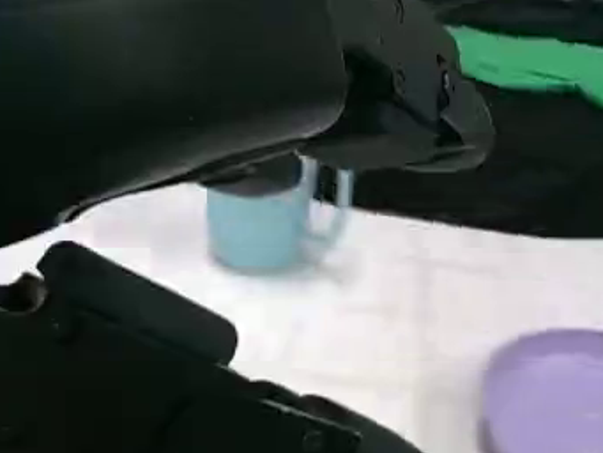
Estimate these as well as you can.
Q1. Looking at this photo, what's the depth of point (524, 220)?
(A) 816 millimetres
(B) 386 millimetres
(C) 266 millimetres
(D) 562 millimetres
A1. (A)

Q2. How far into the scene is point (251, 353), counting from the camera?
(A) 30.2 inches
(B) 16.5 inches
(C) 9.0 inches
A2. (B)

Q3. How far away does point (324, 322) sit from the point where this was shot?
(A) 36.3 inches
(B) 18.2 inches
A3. (B)

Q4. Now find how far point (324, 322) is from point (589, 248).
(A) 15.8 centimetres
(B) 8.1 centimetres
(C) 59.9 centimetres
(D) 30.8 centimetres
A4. (D)

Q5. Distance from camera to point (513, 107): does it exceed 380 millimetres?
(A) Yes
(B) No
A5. (A)

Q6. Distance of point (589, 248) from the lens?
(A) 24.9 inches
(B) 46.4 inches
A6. (A)

